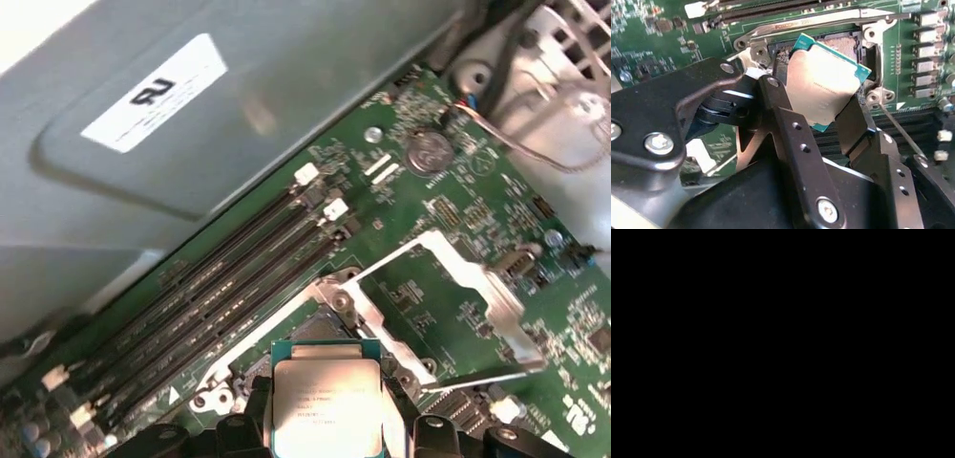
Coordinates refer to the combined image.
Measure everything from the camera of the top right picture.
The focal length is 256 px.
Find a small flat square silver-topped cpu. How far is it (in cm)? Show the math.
Position in the image: (827, 77)
Endpoints: (788, 68), (848, 102)
Apparent size = √((848 − 788)² + (102 − 68)²) = 69 px
True size ≈ 4.1 cm
Depth = focal length × true size / apparent size = 256 × 4.1 / 69 = 15.2 cm
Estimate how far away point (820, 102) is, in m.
0.152
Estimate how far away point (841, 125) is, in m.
0.150
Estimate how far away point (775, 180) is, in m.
0.070
